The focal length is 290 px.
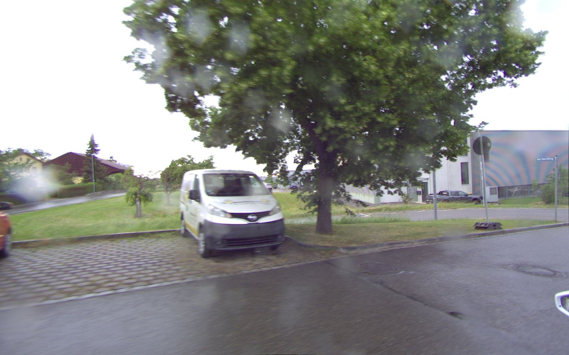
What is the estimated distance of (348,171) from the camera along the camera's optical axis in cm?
654

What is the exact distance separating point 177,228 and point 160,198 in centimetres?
4009

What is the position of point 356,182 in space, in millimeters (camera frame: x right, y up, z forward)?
(2110, -93, 8858)

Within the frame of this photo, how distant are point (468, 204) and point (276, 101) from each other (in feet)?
76.9

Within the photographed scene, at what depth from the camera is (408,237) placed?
23.7 feet

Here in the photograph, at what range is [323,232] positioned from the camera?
7994 mm

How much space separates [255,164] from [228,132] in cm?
127

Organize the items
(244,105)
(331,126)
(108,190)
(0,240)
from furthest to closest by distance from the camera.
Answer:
(108,190)
(0,240)
(331,126)
(244,105)

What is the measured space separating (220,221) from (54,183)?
6161 cm

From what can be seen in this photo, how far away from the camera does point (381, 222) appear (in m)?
10.8

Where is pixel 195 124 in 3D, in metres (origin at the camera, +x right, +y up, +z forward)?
(-2.90, 1.70, 9.31)

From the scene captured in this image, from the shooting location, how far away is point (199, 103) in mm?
6868

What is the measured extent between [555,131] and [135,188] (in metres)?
53.6

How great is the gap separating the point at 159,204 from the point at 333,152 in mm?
34550

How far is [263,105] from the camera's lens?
4.91 m

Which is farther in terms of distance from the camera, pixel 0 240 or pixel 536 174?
pixel 536 174

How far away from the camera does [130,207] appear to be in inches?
1390

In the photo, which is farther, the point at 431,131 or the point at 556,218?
the point at 556,218

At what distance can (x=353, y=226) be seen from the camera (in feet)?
30.2

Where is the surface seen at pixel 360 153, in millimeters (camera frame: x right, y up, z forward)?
(1463, 491, 5782)

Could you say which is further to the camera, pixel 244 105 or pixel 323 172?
pixel 323 172

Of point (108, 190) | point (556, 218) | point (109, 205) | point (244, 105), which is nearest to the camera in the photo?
point (244, 105)

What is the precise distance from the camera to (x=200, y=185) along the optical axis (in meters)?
6.17
